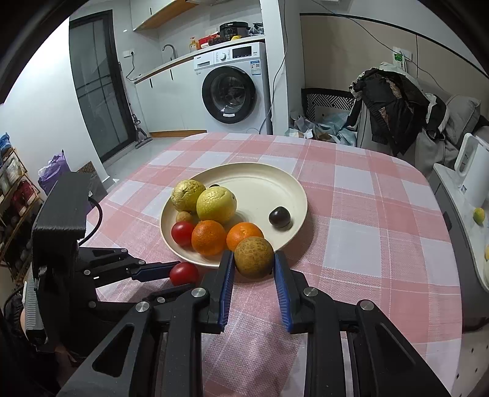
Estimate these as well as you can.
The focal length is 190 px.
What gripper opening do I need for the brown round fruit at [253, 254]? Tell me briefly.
My estimate is 24 mm.
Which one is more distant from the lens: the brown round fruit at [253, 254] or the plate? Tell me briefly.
The plate sits farther back.
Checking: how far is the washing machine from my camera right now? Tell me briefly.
1069 mm.
